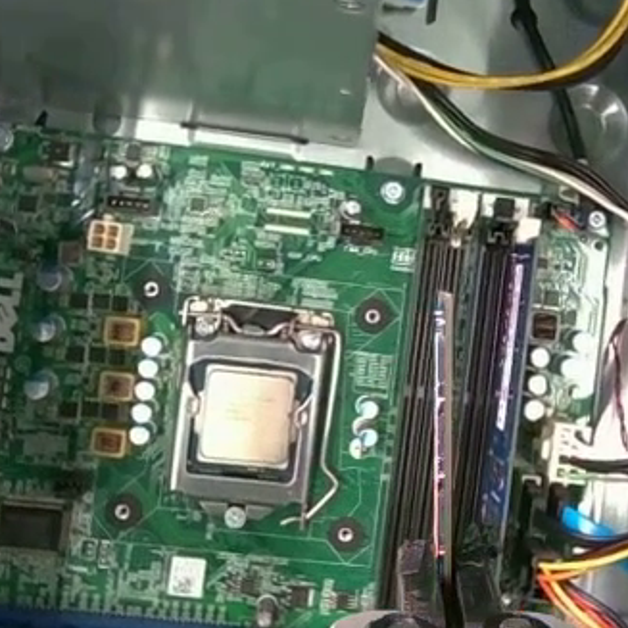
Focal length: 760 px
how far away is the processor socket at 258,383 from the camera in this shot
Measure in centimetres. Round it. Just the number. Answer: 25
Can the hand, opened 2.6 centimeters, get around the processor socket at 258,383? Return a boolean. Answer: false
